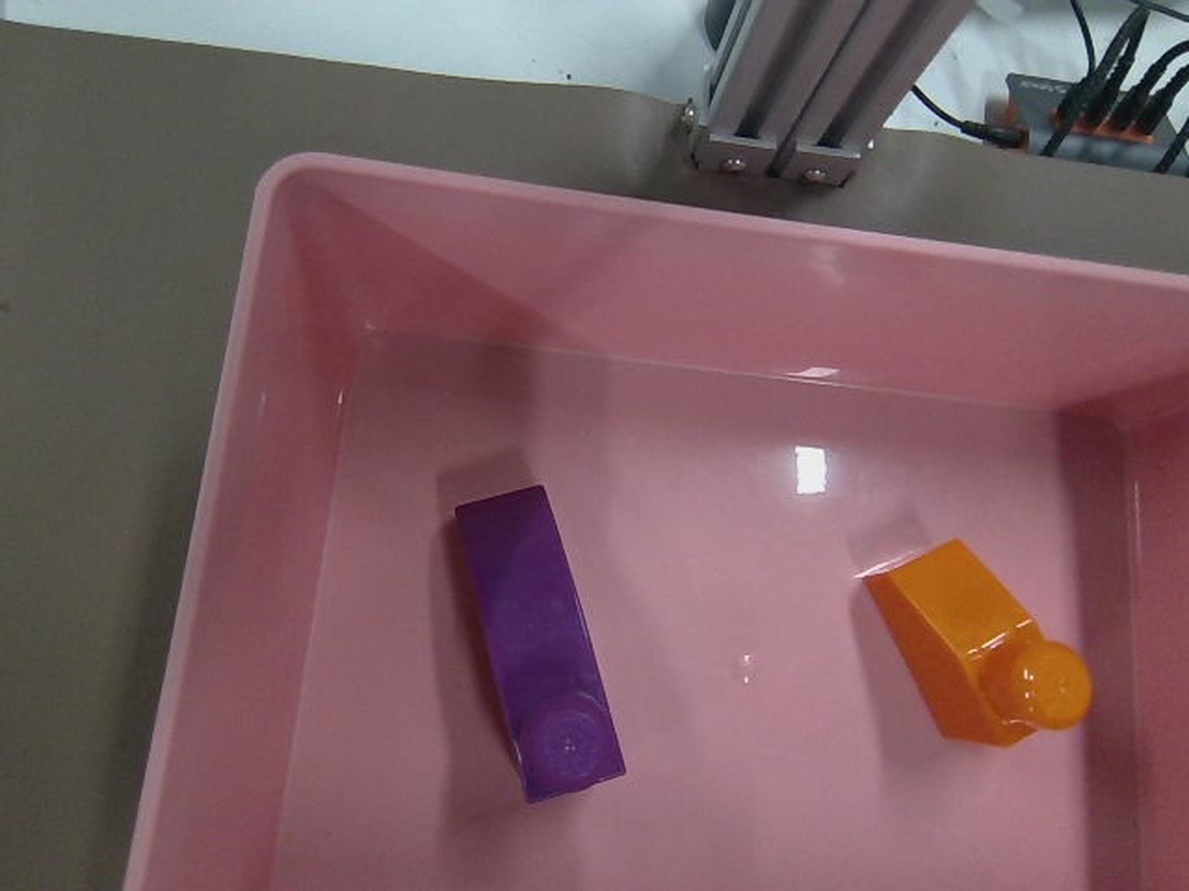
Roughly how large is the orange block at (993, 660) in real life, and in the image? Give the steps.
Actual size ≈ 6.6 cm
Edge pixels: (936, 547), (1030, 733)
Size in the image = √((1030 − 936)² + (733 − 547)²) = 208 px
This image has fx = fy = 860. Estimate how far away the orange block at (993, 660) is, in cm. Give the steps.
Distance from the camera = focal length × actual size / size in the image = 860 × 6.6 / 208 = 27.3 cm
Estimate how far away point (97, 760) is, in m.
0.282
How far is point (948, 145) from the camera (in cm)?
36.7
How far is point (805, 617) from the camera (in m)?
0.316
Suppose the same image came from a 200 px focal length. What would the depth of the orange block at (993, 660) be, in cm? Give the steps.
Distance from the camera = focal length × actual size / size in the image = 200 × 6.6 / 208 = 6.3 cm
